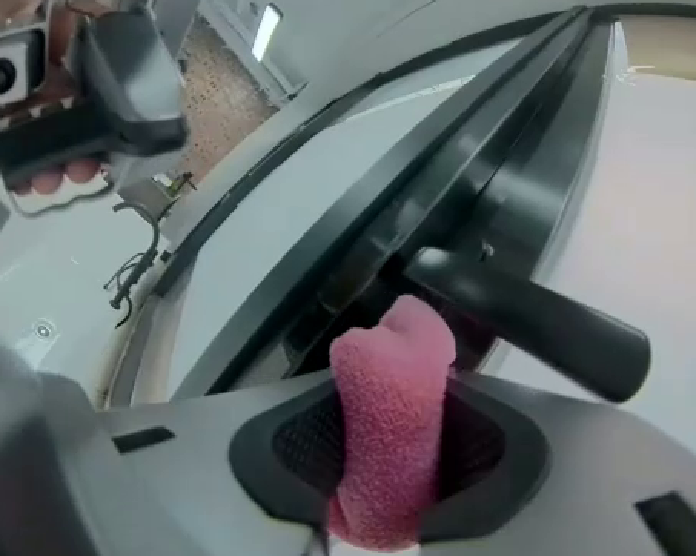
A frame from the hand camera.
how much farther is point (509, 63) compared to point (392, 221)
Roughly 2.7 centimeters
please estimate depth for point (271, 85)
Roughly 264.3 centimeters
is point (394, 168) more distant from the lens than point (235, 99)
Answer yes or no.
No
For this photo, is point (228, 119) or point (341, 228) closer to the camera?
Point (341, 228)
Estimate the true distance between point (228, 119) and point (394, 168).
Roughly 372.3 centimeters
